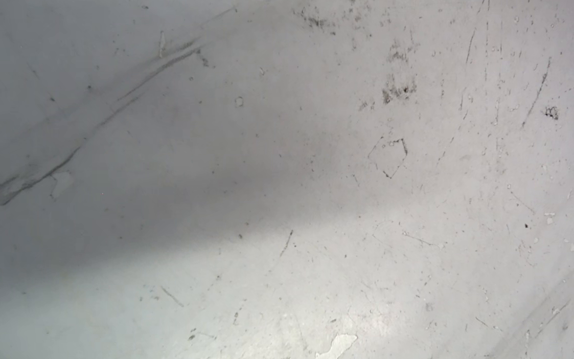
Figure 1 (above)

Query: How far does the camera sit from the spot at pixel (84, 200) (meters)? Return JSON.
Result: {"result_m": 0.154}
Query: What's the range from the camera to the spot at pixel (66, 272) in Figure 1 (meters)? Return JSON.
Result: {"result_m": 0.153}
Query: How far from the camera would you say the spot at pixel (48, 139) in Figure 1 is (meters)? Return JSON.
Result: {"result_m": 0.152}
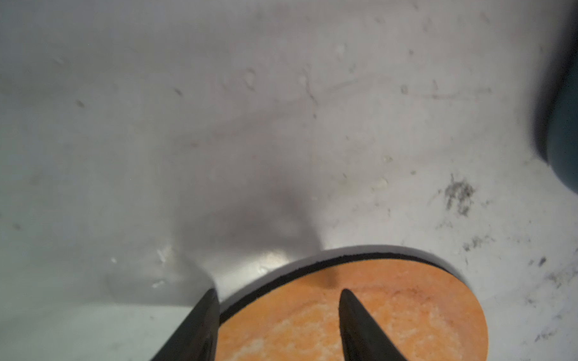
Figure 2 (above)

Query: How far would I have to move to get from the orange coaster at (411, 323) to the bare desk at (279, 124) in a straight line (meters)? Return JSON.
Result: {"result_m": 0.126}
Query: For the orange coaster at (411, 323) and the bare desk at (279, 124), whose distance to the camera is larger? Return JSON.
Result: {"result": "orange coaster"}
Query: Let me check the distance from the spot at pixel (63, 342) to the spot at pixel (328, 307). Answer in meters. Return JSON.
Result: {"result_m": 0.109}
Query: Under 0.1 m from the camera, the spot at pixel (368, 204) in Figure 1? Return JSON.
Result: {"result": false}
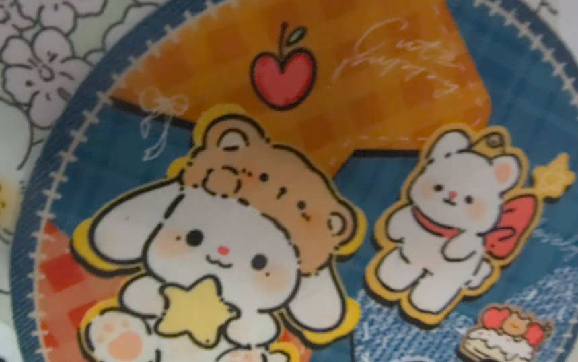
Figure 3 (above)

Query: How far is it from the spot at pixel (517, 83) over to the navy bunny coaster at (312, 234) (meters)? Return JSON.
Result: {"result_m": 0.069}
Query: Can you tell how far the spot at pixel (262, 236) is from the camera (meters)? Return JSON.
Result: {"result_m": 0.127}
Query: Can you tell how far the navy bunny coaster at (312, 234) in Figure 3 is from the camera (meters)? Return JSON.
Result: {"result_m": 0.131}
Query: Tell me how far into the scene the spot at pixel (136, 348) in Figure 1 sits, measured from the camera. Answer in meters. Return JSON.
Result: {"result_m": 0.159}
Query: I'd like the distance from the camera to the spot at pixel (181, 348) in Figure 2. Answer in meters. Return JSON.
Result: {"result_m": 0.060}
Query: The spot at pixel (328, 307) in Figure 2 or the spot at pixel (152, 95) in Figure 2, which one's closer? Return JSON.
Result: {"result": "spot at pixel (152, 95) in Figure 2"}
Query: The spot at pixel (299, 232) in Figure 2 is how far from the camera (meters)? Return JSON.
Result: {"result_m": 0.092}
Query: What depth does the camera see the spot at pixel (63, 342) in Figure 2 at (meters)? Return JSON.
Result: {"result_m": 0.081}
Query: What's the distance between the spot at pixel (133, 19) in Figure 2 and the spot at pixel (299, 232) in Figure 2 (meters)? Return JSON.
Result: {"result_m": 0.086}
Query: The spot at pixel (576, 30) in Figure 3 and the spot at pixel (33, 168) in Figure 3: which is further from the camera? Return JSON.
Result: {"result": "spot at pixel (576, 30) in Figure 3"}
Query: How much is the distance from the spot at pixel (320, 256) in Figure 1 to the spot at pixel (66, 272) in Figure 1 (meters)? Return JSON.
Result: {"result_m": 0.107}
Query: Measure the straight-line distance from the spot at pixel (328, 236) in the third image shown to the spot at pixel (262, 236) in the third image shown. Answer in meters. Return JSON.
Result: {"result_m": 0.019}
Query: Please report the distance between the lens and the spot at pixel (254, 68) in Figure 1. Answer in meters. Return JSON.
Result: {"result_m": 0.169}
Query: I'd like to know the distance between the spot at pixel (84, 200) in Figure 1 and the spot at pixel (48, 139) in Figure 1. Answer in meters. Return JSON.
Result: {"result_m": 0.025}
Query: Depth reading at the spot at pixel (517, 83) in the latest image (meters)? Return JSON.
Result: {"result_m": 0.130}
